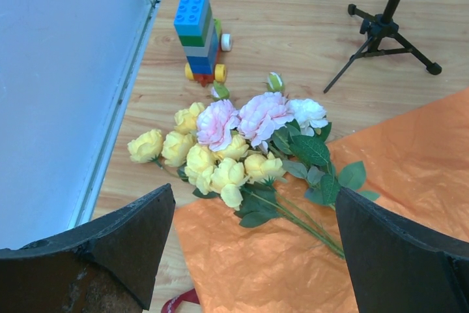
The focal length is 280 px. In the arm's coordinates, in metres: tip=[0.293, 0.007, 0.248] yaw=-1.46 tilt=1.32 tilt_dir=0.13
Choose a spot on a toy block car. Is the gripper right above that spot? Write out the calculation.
Toy block car: at (202, 39)
Going straight down, the gripper lands at: (265, 247)
Offset right in the image: about -0.081 m
Offset up in the image: about 0.252 m
Image right, in the arm's axes = (cos(yaw), sin(yaw)) = (cos(-1.46), sin(-1.46)) = (0.111, -0.994)
Image up, in the arm's axes = (-sin(yaw), cos(yaw)) = (0.994, 0.111)
Move = offset right * image right + offset up * image up = -0.081 * (0.111, -0.994) + 0.252 * (0.994, 0.111) = (0.241, 0.108) m
Goal = tip + move = (0.293, 0.007) + (0.241, 0.108) = (0.534, 0.115) m
Length of the move = sqrt(0.241^2 + 0.108^2) = 0.264 m
Lined up (within 0.02 m)? 0.264 >= 0.02, so no
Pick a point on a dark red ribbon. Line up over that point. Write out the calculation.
Dark red ribbon: at (189, 297)
Going straight down, the gripper lands at: (265, 247)
Offset right in the image: about -0.092 m
Offset up in the image: about -0.059 m
Image right, in the arm's axes = (cos(yaw), sin(yaw)) = (cos(-1.46), sin(-1.46)) = (0.111, -0.994)
Image up, in the arm's axes = (-sin(yaw), cos(yaw)) = (0.994, 0.111)
Move = offset right * image right + offset up * image up = -0.092 * (0.111, -0.994) + (-0.059) * (0.994, 0.111) = (-0.069, 0.085) m
Goal = tip + move = (0.293, 0.007) + (-0.069, 0.085) = (0.224, 0.092) m
Length of the move = sqrt((-0.069)^2 + 0.085^2) = 0.109 m
Lined up already (within 0.02 m)? 0.109 >= 0.02, so no
